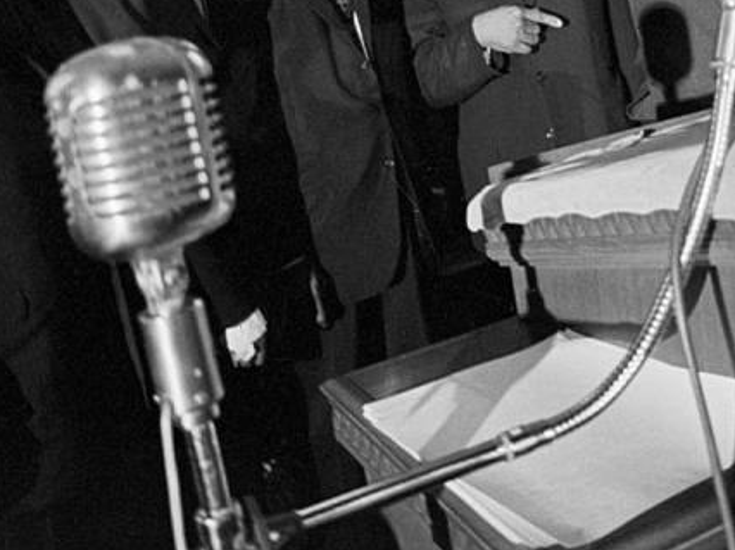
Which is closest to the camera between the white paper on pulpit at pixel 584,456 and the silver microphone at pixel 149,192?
silver microphone
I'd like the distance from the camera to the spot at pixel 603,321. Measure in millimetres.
1088
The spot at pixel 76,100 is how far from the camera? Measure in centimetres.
55.0
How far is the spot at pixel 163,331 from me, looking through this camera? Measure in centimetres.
59.5
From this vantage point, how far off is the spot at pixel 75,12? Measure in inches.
73.0
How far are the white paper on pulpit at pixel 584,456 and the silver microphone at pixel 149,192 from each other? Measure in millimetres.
460
